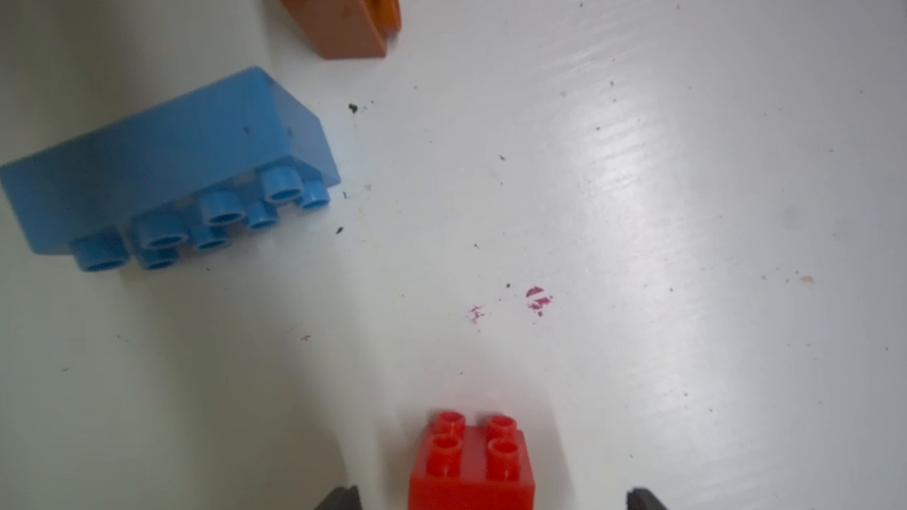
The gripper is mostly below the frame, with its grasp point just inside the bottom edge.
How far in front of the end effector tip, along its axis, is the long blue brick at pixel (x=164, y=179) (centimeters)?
For the fingertips to be even with the long blue brick at pixel (x=164, y=179), the arm must advance 2.4cm.
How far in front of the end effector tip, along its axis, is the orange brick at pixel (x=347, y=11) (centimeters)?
For the fingertips to be even with the orange brick at pixel (x=347, y=11), the arm must advance 4.8cm.
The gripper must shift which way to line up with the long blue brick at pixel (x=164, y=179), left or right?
The side of the gripper that the long blue brick at pixel (x=164, y=179) is on is the left.
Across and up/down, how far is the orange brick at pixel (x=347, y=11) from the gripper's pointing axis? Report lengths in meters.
To line the gripper up with the orange brick at pixel (x=347, y=11) in its own frame, it should move 0.035m to the left and 0.105m up.
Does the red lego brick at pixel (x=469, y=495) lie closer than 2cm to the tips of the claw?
yes
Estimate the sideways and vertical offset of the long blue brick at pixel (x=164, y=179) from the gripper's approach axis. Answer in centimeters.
To center the long blue brick at pixel (x=164, y=179) on the tool axis, the gripper moves 7.4cm to the left and 7.2cm up.
